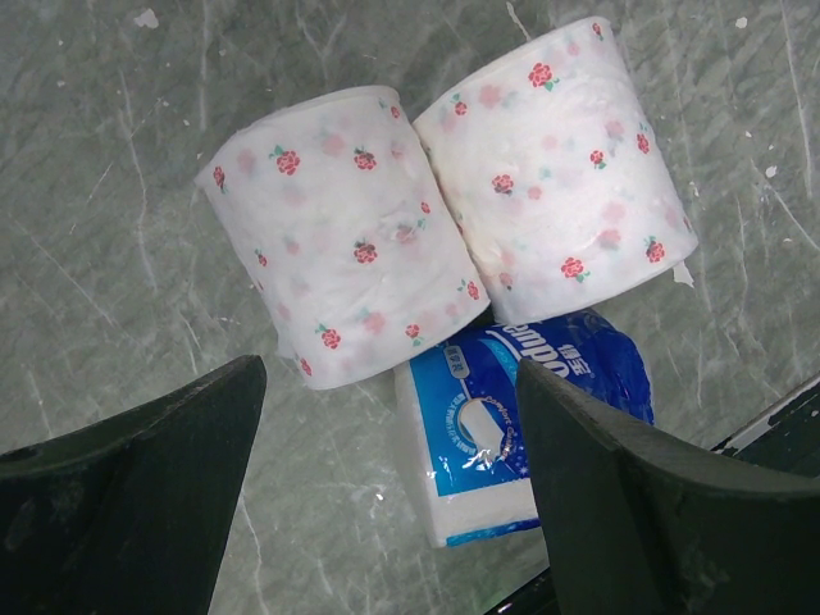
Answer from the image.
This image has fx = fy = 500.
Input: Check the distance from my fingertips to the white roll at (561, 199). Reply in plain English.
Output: Straight-line range from the fingertips to the white roll at (561, 199): 0.115 metres.
